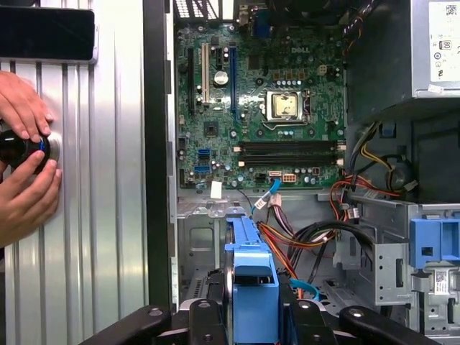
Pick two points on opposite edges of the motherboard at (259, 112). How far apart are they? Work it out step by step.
Real size ≈ 23.7 cm
Endpoints: (258, 25), (261, 187)
Size in pixels = √((261 - 258)² + (187 - 25)²) = 162 px
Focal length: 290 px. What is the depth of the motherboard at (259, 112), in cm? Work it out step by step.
Distance = focal length × real size / size in pixels = 290 × 23.7 / 162 = 42.4 cm
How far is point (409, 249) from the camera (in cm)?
27.6
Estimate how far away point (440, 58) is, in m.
0.28
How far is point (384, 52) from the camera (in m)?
0.33
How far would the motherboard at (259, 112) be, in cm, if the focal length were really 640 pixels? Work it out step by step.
Distance = focal length × real size / size in pixels = 640 × 23.7 / 162 = 93.6 cm
